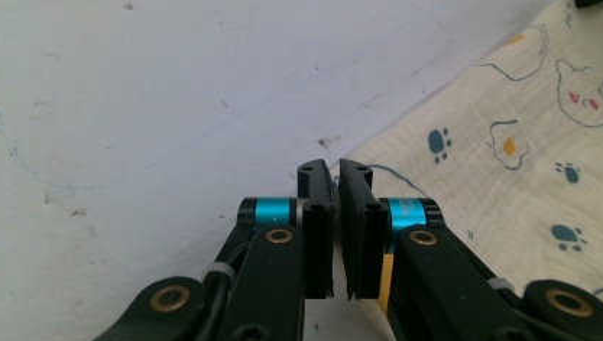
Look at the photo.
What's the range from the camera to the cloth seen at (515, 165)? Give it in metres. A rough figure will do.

0.18 metres

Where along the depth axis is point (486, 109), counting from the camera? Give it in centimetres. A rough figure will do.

18 centimetres

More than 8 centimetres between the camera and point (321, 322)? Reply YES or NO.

YES

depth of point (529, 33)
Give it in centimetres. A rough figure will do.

21 centimetres

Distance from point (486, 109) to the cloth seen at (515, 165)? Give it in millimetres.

36 millimetres

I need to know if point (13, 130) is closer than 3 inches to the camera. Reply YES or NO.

NO

